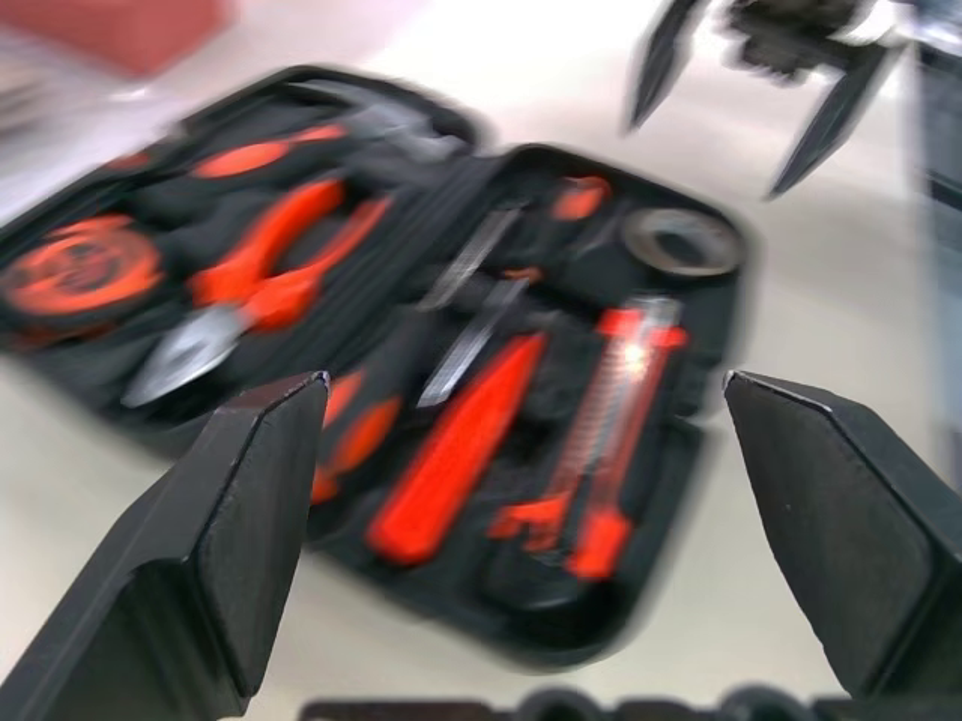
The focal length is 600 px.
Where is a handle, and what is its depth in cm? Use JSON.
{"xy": [412, 521], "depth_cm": 18.9}
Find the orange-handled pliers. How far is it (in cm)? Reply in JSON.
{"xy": [238, 296], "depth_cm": 24.0}
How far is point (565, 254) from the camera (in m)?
0.28
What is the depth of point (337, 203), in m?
0.29
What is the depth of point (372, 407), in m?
0.21
